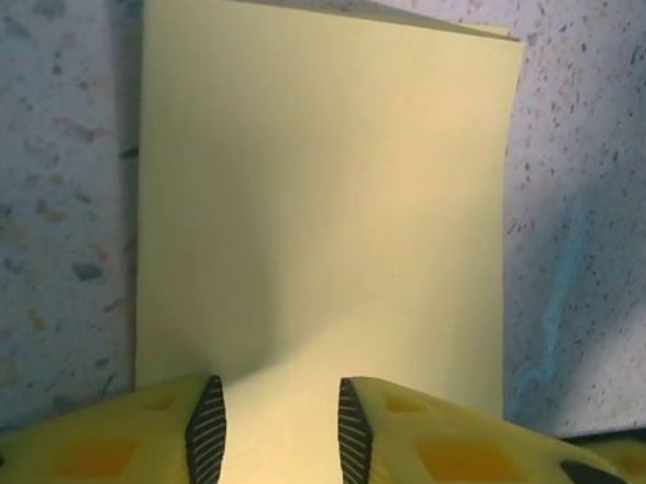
jaw tip to the paper at (x=321, y=188) distance - 3.8 centimeters.
